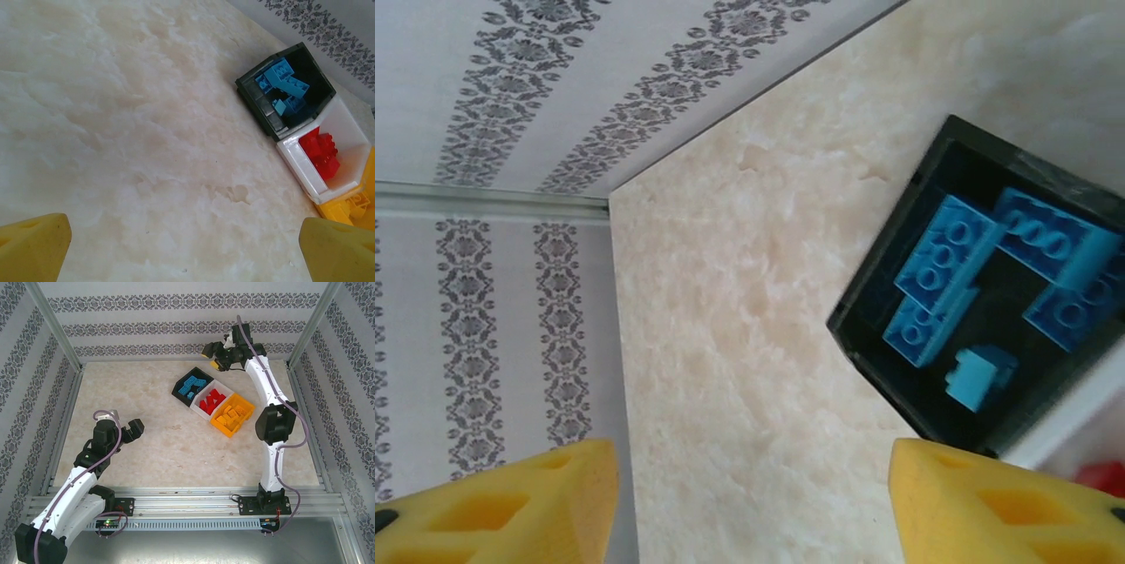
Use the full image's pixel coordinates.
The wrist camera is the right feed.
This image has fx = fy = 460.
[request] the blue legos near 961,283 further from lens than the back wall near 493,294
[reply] no
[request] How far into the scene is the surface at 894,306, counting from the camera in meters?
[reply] 0.31 metres
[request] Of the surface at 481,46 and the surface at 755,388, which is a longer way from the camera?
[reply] the surface at 755,388
